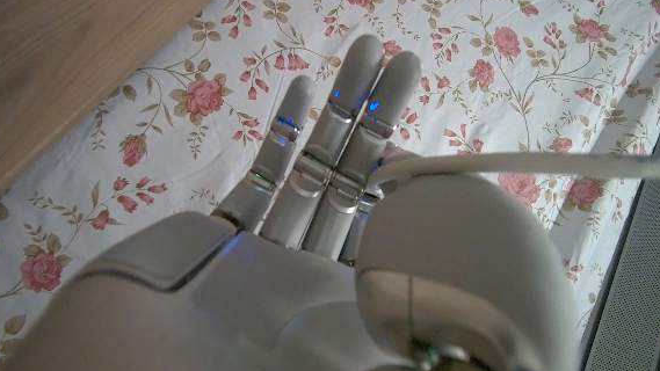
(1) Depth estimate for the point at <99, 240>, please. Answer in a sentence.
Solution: It's roughly 348mm from the lens.
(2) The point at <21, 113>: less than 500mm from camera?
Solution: Yes.
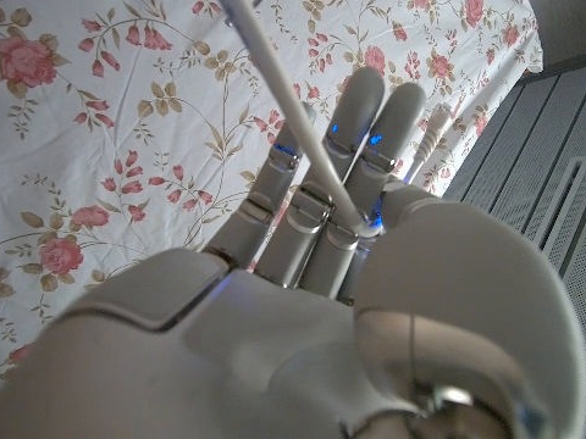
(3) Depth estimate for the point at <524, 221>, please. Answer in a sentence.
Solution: It's roughly 1211mm from the lens.
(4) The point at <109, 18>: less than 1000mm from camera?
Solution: Yes.
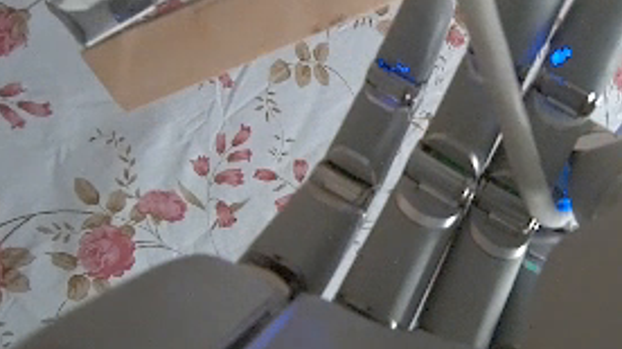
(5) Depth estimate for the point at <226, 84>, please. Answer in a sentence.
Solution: It's roughly 575mm from the lens.
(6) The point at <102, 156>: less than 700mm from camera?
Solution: Yes.
